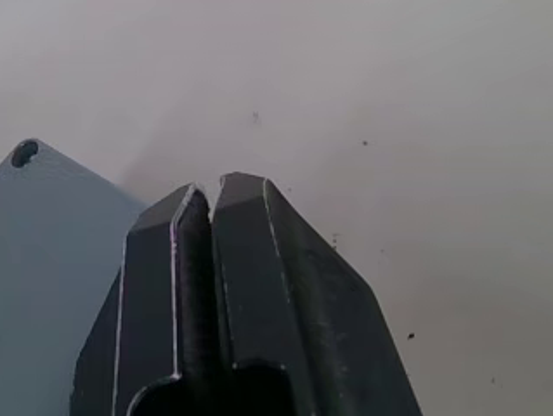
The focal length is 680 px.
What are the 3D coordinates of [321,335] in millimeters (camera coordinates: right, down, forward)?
(4, 12, 64)

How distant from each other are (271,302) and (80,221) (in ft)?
0.237

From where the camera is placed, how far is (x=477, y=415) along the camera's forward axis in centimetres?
14.1

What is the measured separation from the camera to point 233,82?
21.2 centimetres

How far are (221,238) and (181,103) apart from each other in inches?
5.44

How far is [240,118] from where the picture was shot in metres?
0.202

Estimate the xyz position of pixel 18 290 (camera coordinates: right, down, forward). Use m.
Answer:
(-0.048, 0.015, 0.121)

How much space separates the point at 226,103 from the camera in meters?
0.207

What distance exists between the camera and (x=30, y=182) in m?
0.137

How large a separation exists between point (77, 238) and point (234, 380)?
0.235ft

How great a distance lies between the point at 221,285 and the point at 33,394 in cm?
5.4

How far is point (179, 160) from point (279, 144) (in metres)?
0.029

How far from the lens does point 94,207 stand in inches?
5.16

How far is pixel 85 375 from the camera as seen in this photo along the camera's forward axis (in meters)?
0.068

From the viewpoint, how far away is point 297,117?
0.652ft

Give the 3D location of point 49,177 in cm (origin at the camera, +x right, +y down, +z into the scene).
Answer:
(-4.8, -0.6, 13.8)

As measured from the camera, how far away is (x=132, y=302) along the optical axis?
0.072 m
